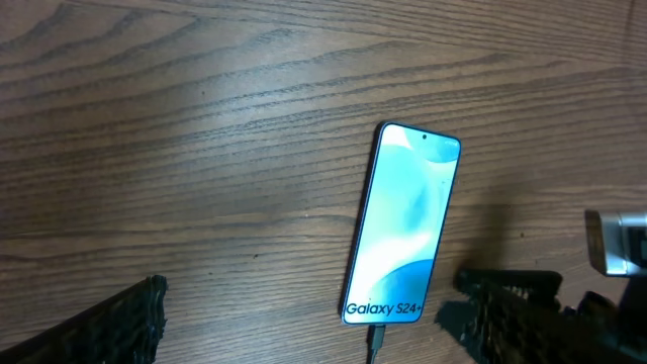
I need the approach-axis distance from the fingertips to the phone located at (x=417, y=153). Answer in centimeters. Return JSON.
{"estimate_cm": 16.0}
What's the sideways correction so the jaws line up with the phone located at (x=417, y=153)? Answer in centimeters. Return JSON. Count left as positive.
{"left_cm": -7.0}
